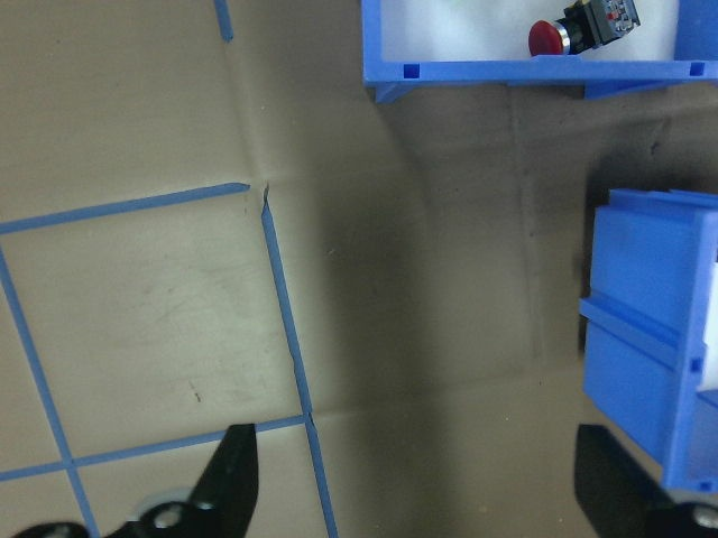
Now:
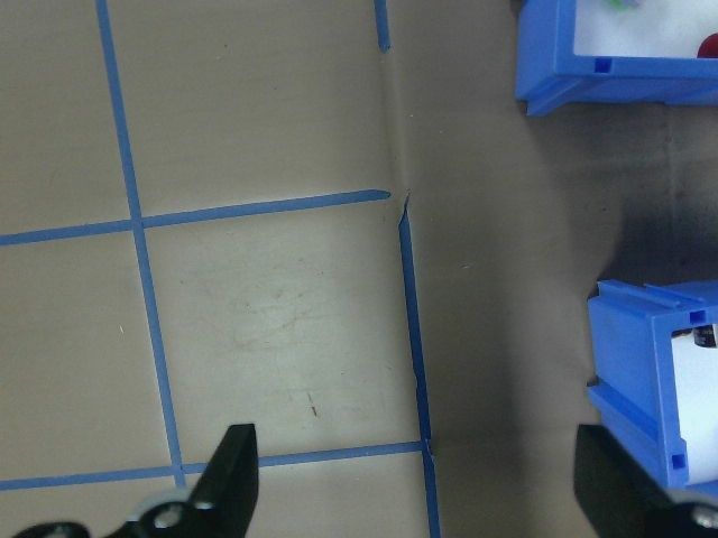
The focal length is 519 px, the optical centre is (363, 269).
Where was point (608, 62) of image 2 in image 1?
[416, 67]
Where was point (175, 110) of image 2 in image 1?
[13, 110]
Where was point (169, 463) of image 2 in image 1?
[59, 459]
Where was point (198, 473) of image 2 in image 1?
[90, 465]
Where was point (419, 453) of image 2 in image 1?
[302, 425]
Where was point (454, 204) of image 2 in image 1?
[314, 192]
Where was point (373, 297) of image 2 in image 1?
[243, 287]
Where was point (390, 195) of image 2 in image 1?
[250, 187]
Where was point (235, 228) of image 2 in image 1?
[94, 228]
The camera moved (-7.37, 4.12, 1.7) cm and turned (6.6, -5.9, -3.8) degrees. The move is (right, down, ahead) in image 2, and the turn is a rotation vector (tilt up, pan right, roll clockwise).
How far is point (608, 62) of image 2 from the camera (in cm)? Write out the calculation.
Match in image 1: (416, 67)
Lens distortion: small
Corrected for the turn = (416, 67) rotated by (-6.6, 5.9, 3.8) degrees = (479, 136)
Disparity in x = 479 - 608 = -129 px
Pixels from centre = 479 - 363 = 116 px
Depth = (focal length * move right - pixels from centre * move ahead) / disparity = (519 * (-7.37) - 116 * 1.7) / (-129) = (-3825.03 - 197.2) / (-129) = -4022.23 / (-129) = 31.2 cm
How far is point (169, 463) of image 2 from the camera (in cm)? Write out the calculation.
Match in image 1: (59, 459)
Lens distortion: small
Corrected for the turn = (59, 459) rotated by (-6.6, 5.9, 3.8) degrees = (101, 498)
Disparity in x = 101 - 169 = -68 px
Pixels from centre = 101 - 363 = -262 px
Depth = (focal length * move right - pixels from centre * move ahead) / disparity = (519 * (-7.37) - (-262) * 1.7) / (-68) = (-3825.03 - (-445.4)) / (-68) = -3379.63 / (-68) = 49.7 cm
